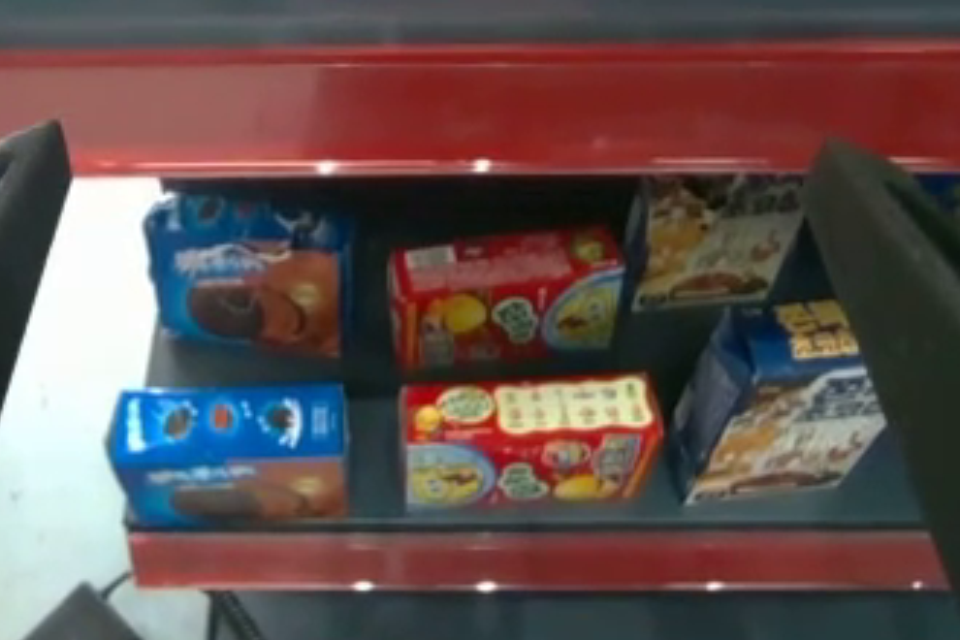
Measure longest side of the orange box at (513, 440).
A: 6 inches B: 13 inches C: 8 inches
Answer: A
